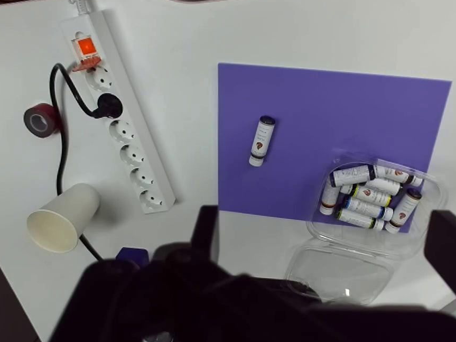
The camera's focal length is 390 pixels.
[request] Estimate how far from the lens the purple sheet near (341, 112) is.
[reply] 0.571 m
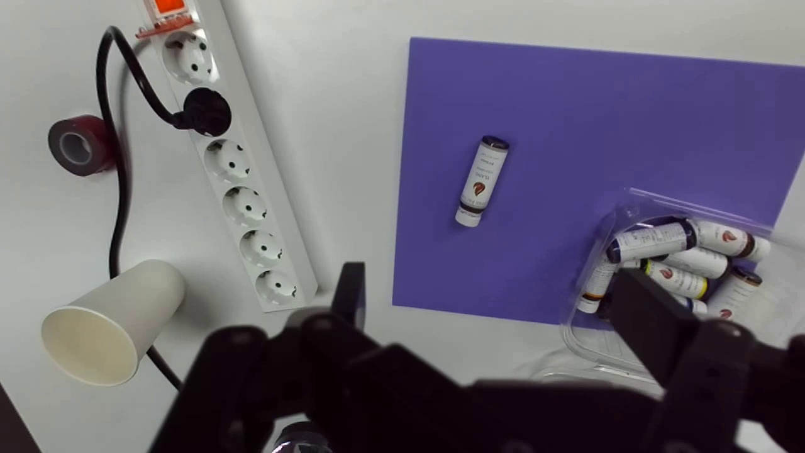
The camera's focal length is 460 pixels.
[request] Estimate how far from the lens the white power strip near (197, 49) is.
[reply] 0.368 m
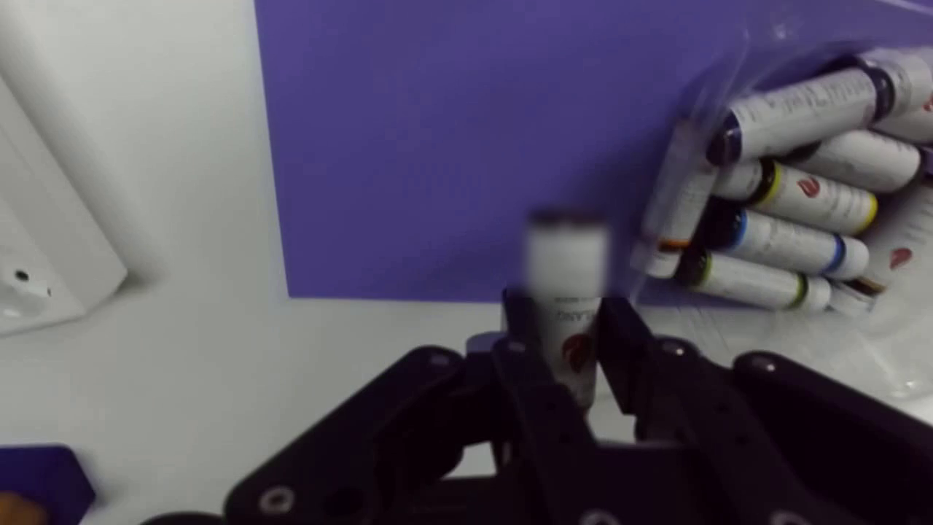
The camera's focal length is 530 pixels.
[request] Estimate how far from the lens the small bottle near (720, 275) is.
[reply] 0.261 m
